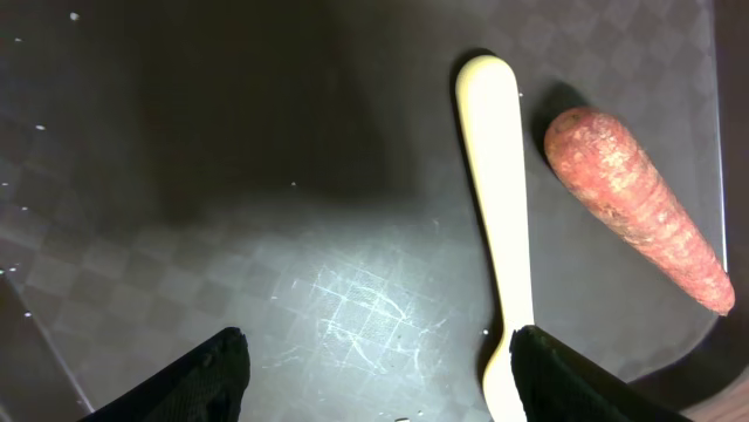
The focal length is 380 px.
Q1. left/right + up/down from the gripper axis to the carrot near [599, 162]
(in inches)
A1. The gripper should go 2.9 inches to the right and 1.3 inches up.

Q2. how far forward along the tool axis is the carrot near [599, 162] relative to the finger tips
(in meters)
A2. It's 0.048 meters.

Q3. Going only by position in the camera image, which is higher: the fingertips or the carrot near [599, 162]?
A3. The carrot near [599, 162] is higher in the camera image.

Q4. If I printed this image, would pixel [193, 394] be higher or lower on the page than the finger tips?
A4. Pixel [193, 394] is lower in the image.

